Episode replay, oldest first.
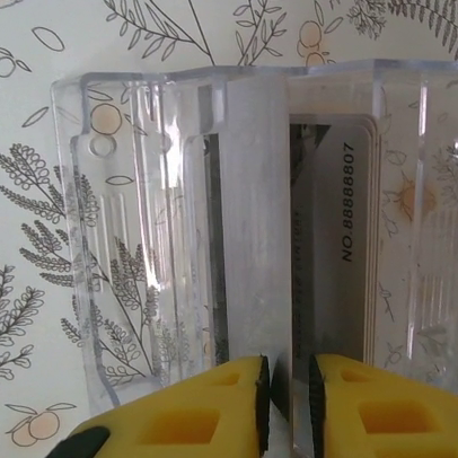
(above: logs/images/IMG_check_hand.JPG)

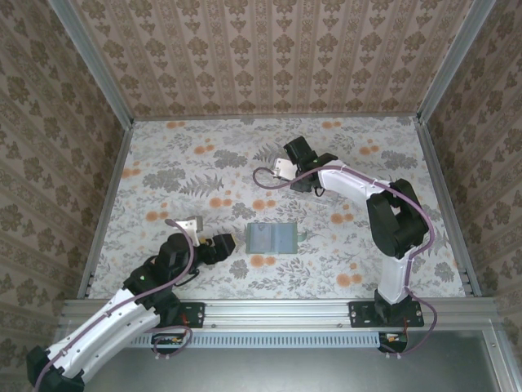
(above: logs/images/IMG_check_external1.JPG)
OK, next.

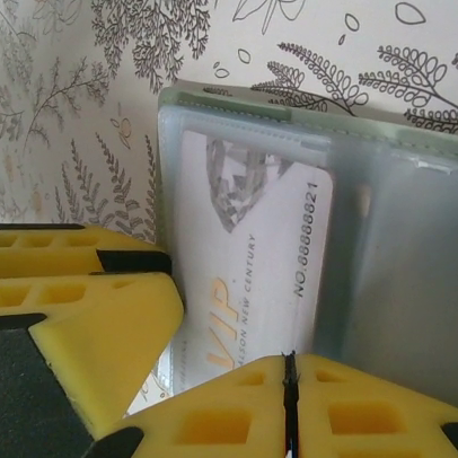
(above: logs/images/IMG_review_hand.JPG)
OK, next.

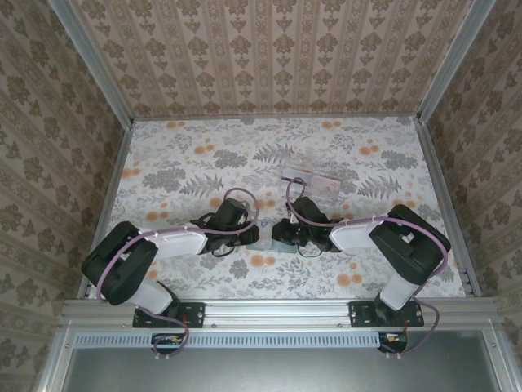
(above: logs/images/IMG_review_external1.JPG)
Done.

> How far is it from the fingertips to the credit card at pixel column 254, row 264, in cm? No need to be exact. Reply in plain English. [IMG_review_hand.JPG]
Approximately 3 centimeters.
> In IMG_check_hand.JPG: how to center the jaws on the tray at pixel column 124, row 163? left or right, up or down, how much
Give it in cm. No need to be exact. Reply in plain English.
The move is 5 centimeters left and 3 centimeters up.
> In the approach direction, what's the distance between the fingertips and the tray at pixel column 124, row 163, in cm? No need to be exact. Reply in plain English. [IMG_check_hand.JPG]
Approximately 6 centimeters.
